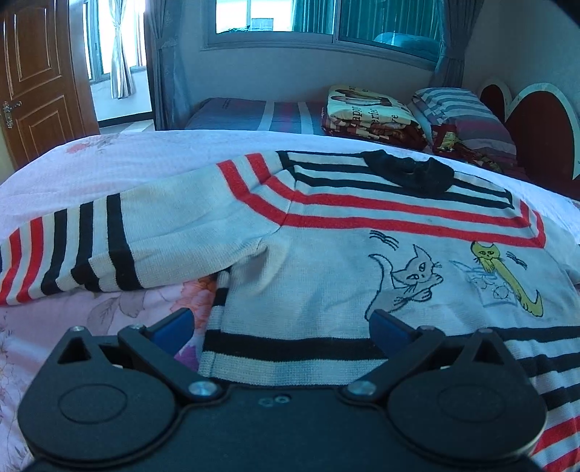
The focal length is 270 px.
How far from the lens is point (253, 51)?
1360 millimetres

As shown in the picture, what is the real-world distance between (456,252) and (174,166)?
35.9 centimetres

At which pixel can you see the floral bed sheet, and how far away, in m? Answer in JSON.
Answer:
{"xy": [109, 160], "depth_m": 0.356}

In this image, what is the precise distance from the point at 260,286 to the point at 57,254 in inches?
8.38

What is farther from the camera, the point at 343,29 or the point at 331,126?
the point at 343,29

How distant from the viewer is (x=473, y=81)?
1275 millimetres

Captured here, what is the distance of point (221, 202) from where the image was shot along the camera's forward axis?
0.269m

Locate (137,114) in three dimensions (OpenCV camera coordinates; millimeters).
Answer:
(-1807, -1663, 2722)

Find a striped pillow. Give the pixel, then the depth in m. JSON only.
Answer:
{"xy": [460, 109], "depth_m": 1.055}

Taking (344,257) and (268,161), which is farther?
(268,161)

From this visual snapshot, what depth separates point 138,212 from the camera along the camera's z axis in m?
0.254

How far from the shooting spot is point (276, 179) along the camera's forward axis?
303 millimetres

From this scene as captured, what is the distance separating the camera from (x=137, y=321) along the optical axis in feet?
0.563

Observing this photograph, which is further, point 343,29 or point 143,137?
point 343,29

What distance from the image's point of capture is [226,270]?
0.211 meters

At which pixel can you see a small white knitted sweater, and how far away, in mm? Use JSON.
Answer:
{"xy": [326, 261], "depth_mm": 222}

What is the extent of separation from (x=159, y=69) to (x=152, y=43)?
19.4cm

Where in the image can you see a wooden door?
(33,80)

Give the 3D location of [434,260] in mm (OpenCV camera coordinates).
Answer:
(147, 12, 230)

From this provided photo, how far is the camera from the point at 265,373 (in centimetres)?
15.0

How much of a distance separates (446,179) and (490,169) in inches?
41.80

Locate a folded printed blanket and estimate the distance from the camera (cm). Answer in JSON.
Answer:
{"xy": [370, 109], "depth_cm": 108.7}
